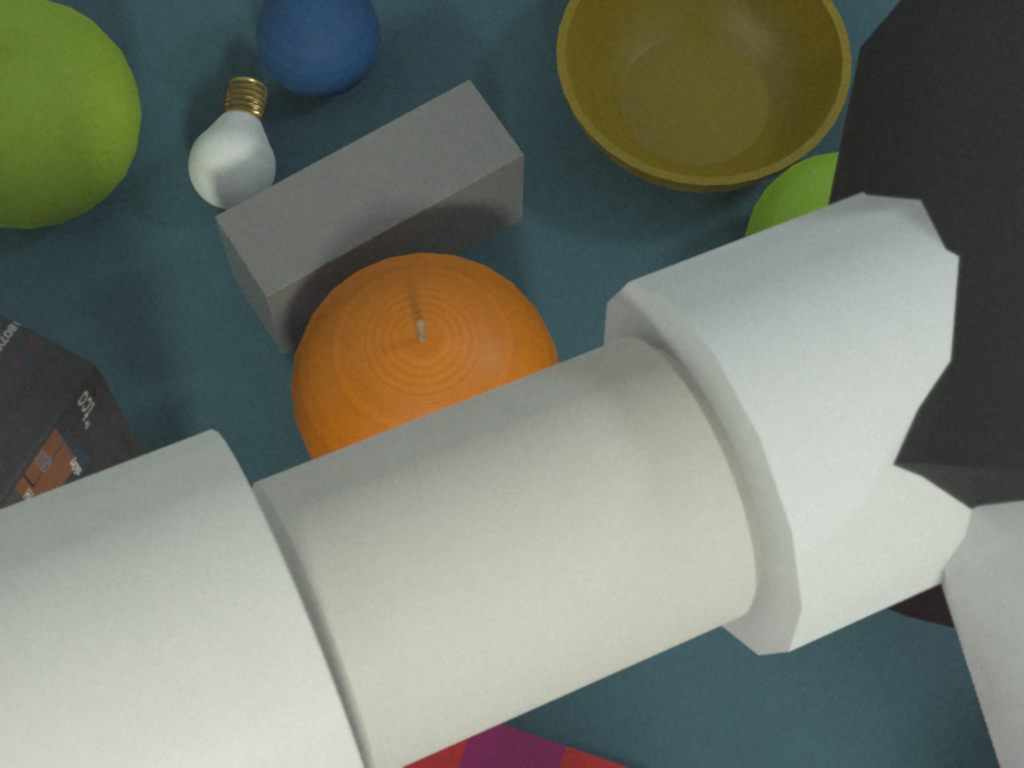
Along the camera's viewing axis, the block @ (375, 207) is 54.6 centimeters out.
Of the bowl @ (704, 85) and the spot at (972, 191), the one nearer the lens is the spot at (972, 191).
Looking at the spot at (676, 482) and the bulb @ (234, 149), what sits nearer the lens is the spot at (676, 482).
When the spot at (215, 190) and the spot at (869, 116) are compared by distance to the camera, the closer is the spot at (869, 116).
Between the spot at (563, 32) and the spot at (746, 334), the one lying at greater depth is the spot at (563, 32).
